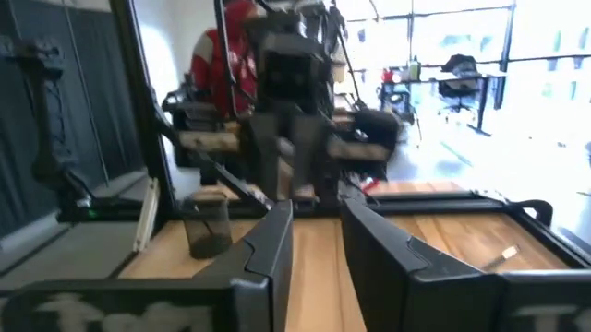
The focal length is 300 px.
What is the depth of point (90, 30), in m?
2.807
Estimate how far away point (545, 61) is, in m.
3.792
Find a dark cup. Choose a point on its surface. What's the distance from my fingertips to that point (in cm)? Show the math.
Where the fingertips would meet: pixel (322, 215), depth ≈ 10.9 cm
Dark cup: pixel (206, 219), depth ≈ 52.9 cm
Forward = object depth - fingertip depth = 52.9 - 10.9 = 42.0 cm
Right of the fingertips ≈ -16.3 cm
Down from the fingertips ≈ 8.0 cm
Straight-line distance = √(forward² + right² + down²) = √(42.0² + (-16.3)² + 8.0²) = 45.8 cm
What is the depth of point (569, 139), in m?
3.246
